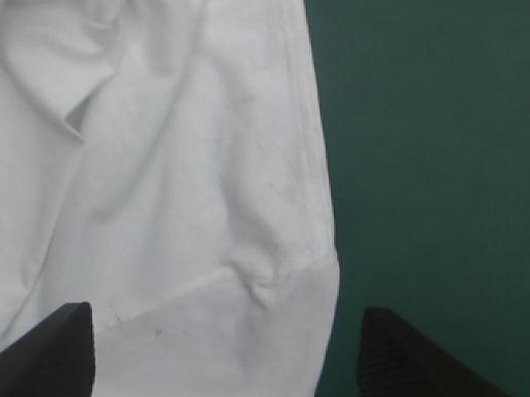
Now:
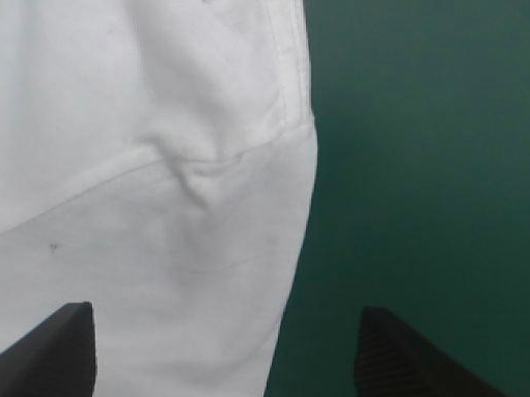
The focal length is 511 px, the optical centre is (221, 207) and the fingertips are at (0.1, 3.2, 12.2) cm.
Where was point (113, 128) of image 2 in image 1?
[207, 256]
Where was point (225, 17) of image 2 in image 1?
[282, 194]
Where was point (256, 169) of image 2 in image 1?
[299, 284]
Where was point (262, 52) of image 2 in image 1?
[304, 214]
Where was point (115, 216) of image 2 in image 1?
[203, 312]
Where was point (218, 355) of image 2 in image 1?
out of view
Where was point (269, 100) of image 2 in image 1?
[308, 242]
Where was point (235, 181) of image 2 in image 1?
[285, 291]
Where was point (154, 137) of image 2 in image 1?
[232, 262]
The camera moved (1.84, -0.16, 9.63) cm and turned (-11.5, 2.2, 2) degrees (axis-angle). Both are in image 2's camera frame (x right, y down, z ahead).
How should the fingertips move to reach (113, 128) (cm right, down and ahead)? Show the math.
In image 1: (207, 256)
Lens distortion: small
With the camera's turn undone = (207, 256) rotated by (11.5, -2.2, -2) degrees = (187, 154)
Shift in x = 187 - 113 = 74 px
Pixels from centre = 187 - 221 = -34 px
Depth = (focal length * move right - pixels from centre * move ahead) / shift = (511 * 1.84 - (-34) * 9.63) / 74 = (940.24 - (-327.42)) / 74 = 1267.66 / 74 = 17.1 cm
Right of the camera = (x - centre x) * depth / focal length = (113 - 221) * 17.1 / 511 = -3.6 cm
Down from the camera = (y - centre y) * depth / focal length = (128 - 207) * 17.1 / 511 = -2.6 cm
Offset = (right, down, depth) - fingertips = (-3.6, -2.6, 17.1) - (0.1, 3.2, 12.2) = (-3.7, -5.8, 4.9) cm
If I closed now, would that point be between the fingertips? no
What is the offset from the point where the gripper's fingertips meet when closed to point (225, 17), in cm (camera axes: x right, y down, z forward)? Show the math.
In image 1: (282, 194)
Lens distortion: small
With the camera's turn undone = (282, 194) rotated by (11.5, -2.2, -2) degrees = (261, 88)
Shift in y = 88 - 17 = 71 px
Pixels from centre = 88 - 207 = -119 px
Depth = (focal length * move down - pixels from centre * move ahead) / shift = (511 * (-0.16) - (-119) * 9.63) / 71 = (-81.76 - (-1145.97)) / 71 = 1064.21 / 71 = 15.0 cm
Right of the camera = (x - centre x) * depth / focal length = (225 - 221) * 15.0 / 511 = 0.1 cm
Down from the camera = (y - centre y) * depth / focal length = (17 - 207) * 15.0 / 511 = -5.6 cm
Offset = (right, down, depth) - fingertips = (0.1, -5.6, 15.0) - (0.1, 3.2, 12.2) = (0.0, -8.8, 2.8) cm
If I closed now, would that point be between the fingertips? no
